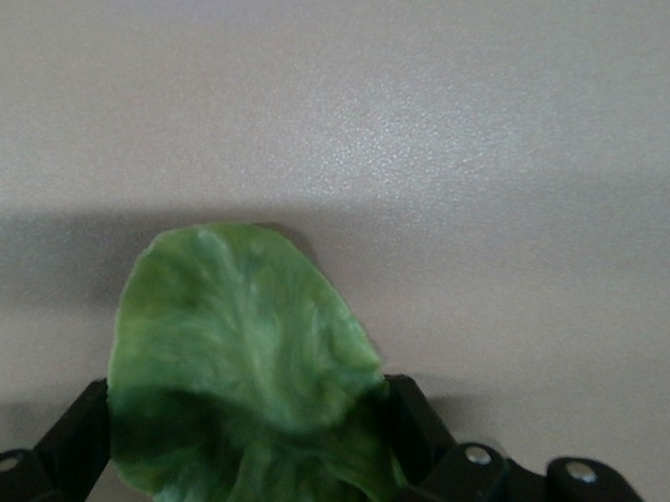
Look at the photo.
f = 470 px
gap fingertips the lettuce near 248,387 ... 4.0 centimetres
